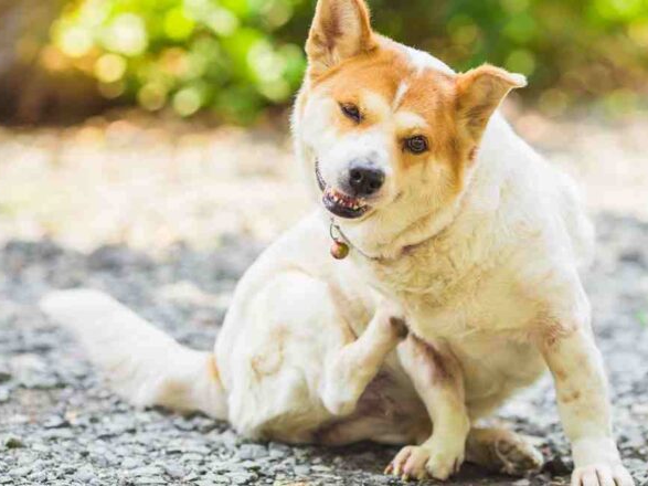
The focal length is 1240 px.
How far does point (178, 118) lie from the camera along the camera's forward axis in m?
9.51

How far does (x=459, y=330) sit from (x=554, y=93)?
780 centimetres

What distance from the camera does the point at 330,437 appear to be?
396 cm

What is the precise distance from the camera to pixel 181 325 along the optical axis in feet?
17.8

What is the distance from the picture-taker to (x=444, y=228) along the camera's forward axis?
10.9ft

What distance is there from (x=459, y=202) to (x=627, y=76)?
8803 millimetres

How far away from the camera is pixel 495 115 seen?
3480mm

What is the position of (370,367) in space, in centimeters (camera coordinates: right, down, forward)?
(14, 36, 363)

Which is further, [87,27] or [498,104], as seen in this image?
[87,27]

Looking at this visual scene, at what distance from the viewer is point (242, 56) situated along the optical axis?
30.2 ft

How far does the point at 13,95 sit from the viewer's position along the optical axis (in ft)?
30.7

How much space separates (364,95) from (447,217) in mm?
388

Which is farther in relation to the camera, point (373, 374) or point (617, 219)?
point (617, 219)

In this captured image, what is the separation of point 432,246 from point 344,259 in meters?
0.47

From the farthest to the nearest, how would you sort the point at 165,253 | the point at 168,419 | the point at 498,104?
1. the point at 165,253
2. the point at 168,419
3. the point at 498,104

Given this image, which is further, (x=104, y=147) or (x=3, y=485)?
(x=104, y=147)

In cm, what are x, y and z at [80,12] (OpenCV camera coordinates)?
(-179, -169, 921)

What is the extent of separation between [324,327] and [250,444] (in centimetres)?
45

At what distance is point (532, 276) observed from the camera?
3.31 metres

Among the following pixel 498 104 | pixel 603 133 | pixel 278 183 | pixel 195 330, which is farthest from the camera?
pixel 603 133

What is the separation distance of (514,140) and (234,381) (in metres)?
1.23

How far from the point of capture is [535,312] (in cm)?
336

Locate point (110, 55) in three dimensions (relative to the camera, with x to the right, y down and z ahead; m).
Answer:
(-1.59, -1.40, 9.36)
